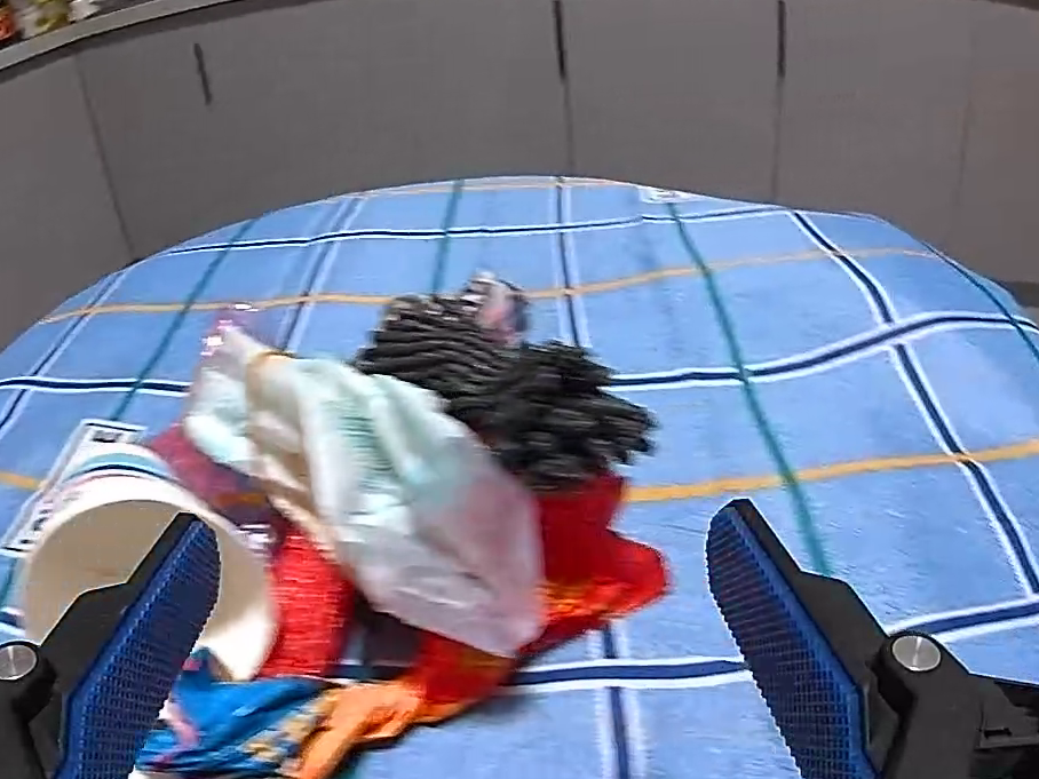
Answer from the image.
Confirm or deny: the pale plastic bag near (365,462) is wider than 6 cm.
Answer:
no
